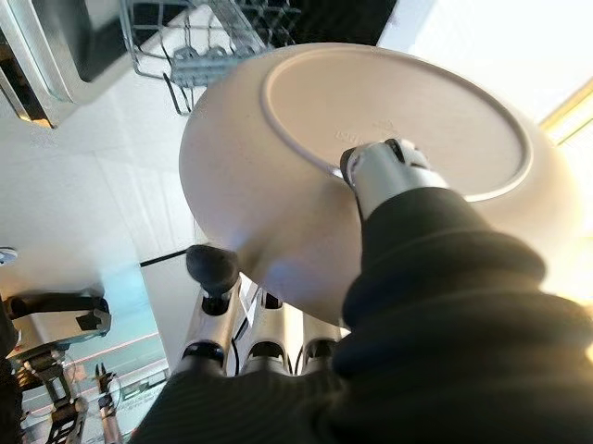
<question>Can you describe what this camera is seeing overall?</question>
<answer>A robotic hand with metallic fingers and a black ribbed covering is holding a pale, round dish with its underside showing. A grey wire rack is visible at the top, next to a light-coloured surface. Other robotic-looking parts can be seen at the lower left, and warm light comes in from the right.</answer>
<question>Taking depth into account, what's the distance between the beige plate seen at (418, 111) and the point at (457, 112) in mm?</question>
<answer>23mm</answer>
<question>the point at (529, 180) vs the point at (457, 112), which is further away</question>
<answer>the point at (457, 112)</answer>
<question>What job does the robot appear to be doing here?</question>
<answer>Handling a dish near a dish rack</answer>
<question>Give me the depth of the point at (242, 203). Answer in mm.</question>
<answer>111mm</answer>
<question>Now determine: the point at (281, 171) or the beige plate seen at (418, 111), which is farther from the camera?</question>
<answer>the beige plate seen at (418, 111)</answer>
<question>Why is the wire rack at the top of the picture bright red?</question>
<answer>The wire rack isn't red; it looks grey.</answer>
